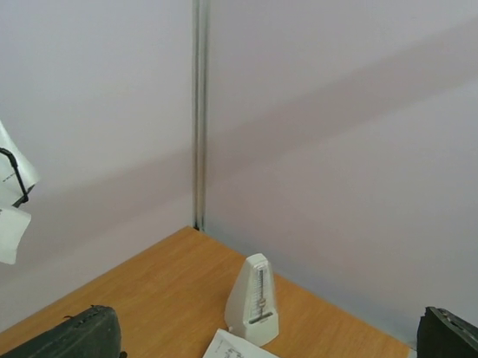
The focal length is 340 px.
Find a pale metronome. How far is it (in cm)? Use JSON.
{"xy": [254, 300], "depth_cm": 68.1}
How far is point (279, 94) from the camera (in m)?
0.773
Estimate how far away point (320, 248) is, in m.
0.874
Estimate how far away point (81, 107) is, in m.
0.657
